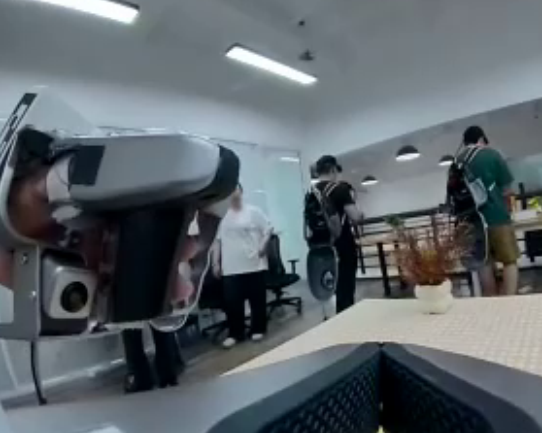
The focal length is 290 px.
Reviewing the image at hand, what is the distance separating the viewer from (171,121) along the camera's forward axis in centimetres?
364.5

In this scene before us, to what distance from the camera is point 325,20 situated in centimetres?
339.8

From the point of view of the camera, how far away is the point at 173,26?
3296 mm

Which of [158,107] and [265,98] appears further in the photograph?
[265,98]

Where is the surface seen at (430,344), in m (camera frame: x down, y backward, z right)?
(0.282, -0.533, 0.315)

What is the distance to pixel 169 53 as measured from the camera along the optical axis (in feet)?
11.849

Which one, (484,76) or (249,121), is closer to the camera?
(484,76)

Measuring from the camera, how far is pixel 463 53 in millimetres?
2989

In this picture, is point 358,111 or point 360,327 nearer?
point 360,327

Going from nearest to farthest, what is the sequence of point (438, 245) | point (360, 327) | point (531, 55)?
point (438, 245)
point (360, 327)
point (531, 55)

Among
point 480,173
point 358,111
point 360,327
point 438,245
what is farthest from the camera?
point 358,111

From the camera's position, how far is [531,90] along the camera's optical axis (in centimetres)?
238.8

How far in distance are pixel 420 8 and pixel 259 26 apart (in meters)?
2.123

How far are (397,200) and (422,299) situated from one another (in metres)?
5.820

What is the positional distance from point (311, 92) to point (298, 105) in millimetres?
352

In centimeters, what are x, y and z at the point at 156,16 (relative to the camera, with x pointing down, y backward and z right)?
(-220.4, -309.8, -146.7)

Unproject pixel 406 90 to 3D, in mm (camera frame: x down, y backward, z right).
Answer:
(-1869, -3713, 1882)

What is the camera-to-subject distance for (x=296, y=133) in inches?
196.88

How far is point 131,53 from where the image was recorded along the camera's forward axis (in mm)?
3318

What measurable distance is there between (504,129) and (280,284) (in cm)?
590.0

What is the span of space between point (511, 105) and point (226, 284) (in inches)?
154.23

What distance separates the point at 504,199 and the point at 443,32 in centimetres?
298.1

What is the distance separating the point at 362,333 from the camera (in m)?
0.706
